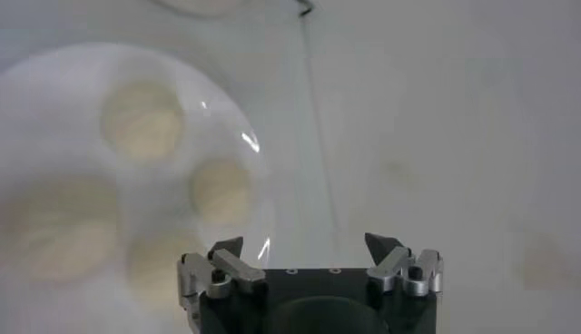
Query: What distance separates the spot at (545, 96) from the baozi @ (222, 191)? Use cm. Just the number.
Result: 45.2
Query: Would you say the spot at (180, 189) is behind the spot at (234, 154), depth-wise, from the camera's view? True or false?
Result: False.
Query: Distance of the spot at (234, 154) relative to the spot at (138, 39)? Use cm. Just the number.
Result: 17.2
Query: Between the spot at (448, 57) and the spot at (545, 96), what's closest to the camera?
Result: spot at (545, 96)
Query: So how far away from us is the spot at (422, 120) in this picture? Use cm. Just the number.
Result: 49.8
